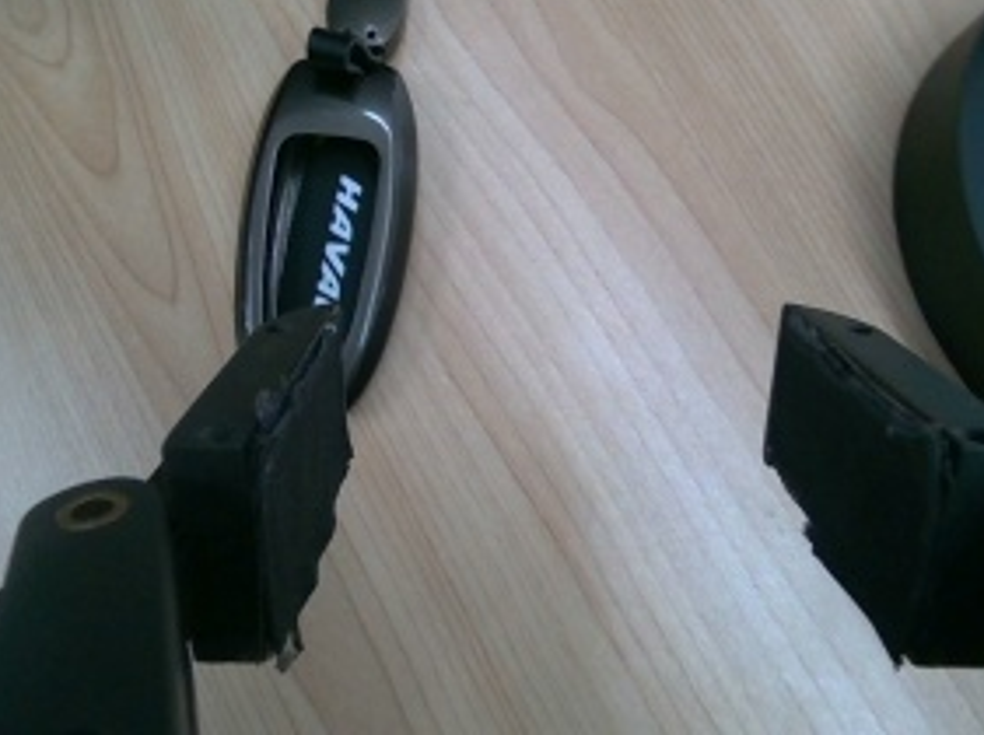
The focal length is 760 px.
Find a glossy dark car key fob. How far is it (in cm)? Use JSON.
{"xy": [330, 194], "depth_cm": 18.6}
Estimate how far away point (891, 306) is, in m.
0.20
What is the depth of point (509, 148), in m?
0.20
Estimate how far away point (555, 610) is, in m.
0.18
